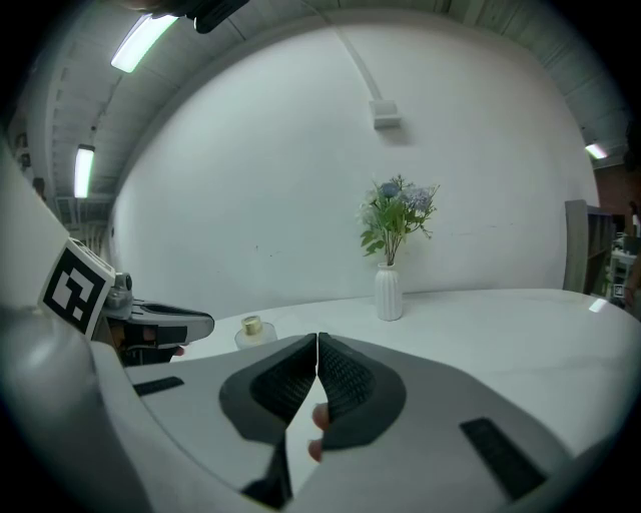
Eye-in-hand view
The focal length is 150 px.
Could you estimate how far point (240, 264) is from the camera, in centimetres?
Its depth is about 55.3 centimetres.

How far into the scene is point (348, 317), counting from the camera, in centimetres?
Estimated at 36.0 centimetres.

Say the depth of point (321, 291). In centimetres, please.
It's roughly 48.7 centimetres from the lens.

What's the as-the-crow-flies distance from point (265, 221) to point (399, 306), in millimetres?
That's roughly 473 millimetres.

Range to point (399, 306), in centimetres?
Somewhere near 29.9 centimetres.

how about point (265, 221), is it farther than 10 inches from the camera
Yes.

